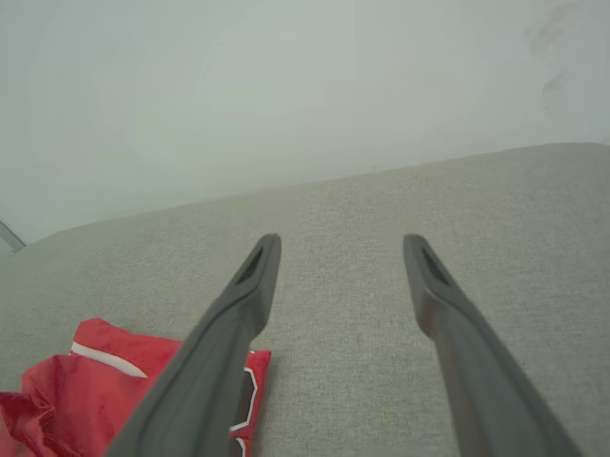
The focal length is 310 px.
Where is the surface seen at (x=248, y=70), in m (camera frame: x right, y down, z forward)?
(-0.105, -0.300, 0.595)

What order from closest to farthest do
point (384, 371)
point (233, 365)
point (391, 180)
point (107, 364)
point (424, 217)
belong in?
point (233, 365) → point (384, 371) → point (107, 364) → point (424, 217) → point (391, 180)

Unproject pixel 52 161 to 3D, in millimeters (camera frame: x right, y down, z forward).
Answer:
(-629, -168, 823)

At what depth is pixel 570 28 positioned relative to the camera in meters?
0.449

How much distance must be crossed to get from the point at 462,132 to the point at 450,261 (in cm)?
42.4

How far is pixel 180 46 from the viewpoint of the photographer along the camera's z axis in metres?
0.593

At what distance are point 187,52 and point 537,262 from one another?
2.149 feet

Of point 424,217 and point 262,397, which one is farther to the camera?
point 424,217

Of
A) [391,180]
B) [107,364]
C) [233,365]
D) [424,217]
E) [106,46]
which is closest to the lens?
[233,365]

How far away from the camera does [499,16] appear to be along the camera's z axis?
0.465 meters

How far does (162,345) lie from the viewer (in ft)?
0.958

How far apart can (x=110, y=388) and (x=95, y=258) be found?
318 mm

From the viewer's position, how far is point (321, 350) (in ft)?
0.825

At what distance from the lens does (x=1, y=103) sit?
0.744m

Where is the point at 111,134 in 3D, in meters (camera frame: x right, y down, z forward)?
(-0.436, -0.213, 0.739)

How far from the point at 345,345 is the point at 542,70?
59.3 centimetres

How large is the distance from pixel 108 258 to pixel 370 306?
41.1cm

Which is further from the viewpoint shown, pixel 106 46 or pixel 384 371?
pixel 106 46

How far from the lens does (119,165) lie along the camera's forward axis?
0.787 m

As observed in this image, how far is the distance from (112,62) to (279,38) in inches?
13.45

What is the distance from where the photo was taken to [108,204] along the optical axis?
87.7 cm

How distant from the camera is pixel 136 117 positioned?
70.0 cm

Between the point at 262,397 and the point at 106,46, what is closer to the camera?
the point at 262,397
